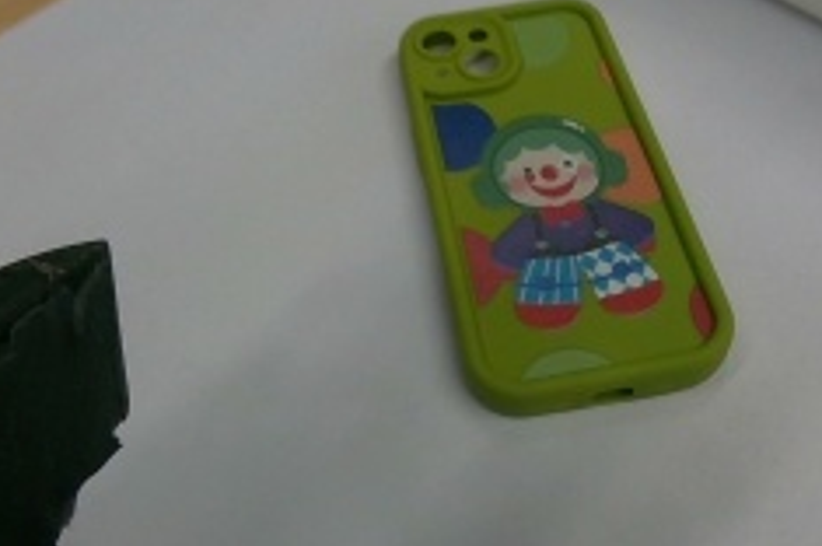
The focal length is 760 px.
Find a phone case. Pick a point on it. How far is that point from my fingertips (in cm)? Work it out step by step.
Where the fingertips would meet: pixel (487, 296), depth ≈ 11.4 cm
Phone case: pixel (585, 288), depth ≈ 21.6 cm
Forward = object depth - fingertip depth = 21.6 - 11.4 = 10.2 cm
Right of the fingertips ≈ 3.7 cm
Down from the fingertips ≈ 0.5 cm
Total distance = √(forward² + right² + down²) = √(10.2² + 3.7² + 0.5²) = 10.9 cm
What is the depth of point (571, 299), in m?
0.215
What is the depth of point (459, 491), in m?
0.199
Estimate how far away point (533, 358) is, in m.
0.206
